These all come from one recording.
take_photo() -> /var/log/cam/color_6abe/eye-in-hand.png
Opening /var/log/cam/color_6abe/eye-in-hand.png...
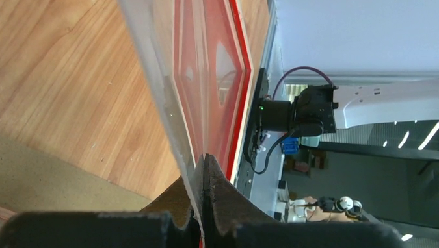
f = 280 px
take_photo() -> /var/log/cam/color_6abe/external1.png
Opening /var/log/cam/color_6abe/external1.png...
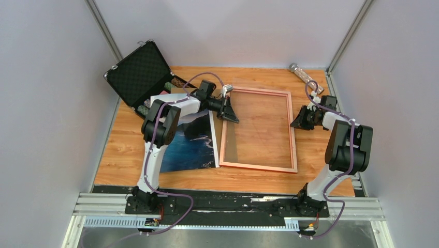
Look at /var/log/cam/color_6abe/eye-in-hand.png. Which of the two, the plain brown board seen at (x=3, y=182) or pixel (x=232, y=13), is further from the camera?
pixel (x=232, y=13)
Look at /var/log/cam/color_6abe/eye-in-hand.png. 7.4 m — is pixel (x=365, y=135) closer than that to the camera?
yes
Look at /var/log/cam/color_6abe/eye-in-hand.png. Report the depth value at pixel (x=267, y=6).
about 0.609 m
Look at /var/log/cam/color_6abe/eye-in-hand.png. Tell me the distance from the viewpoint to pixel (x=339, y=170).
about 4.445 m
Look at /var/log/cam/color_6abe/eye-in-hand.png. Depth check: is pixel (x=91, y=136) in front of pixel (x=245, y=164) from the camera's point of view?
yes
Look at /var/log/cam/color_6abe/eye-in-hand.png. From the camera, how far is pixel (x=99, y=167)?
about 0.175 m
